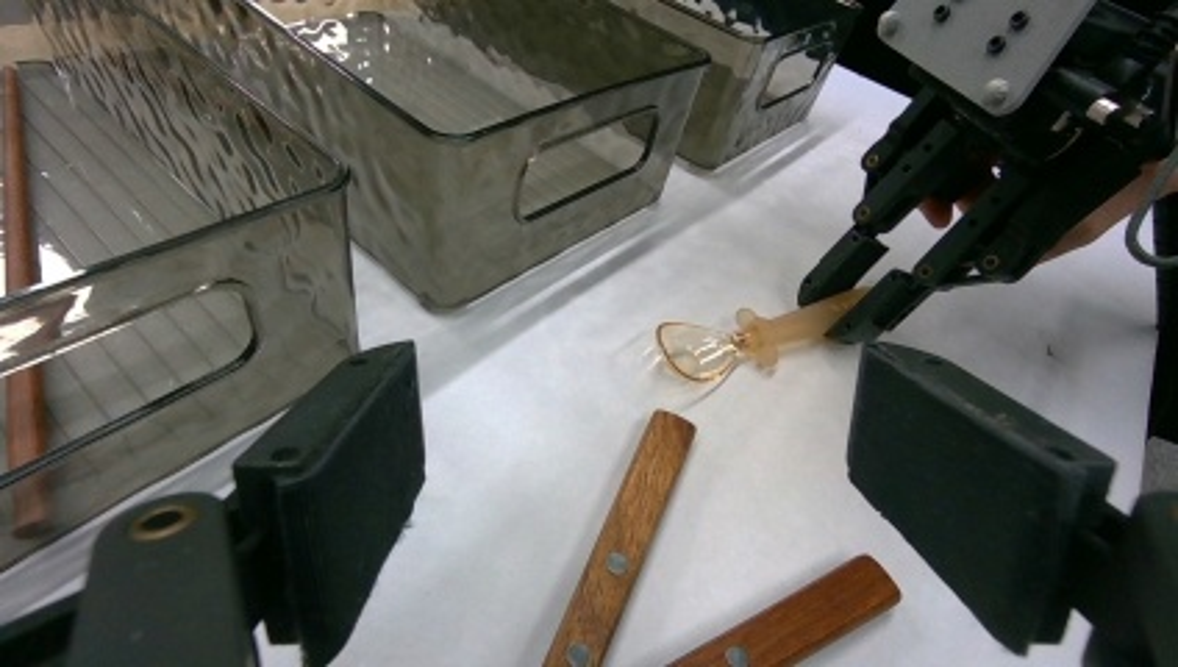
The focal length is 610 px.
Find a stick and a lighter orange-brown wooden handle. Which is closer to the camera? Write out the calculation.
Stick: pixel (23, 270), depth: about 20.0 cm
Lighter orange-brown wooden handle: pixel (595, 610), depth: about 15.8 cm
Comparison: 15.8 < 20.0
Answer: lighter orange-brown wooden handle
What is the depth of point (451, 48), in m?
0.385
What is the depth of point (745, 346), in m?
0.248
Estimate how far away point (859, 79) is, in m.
0.510
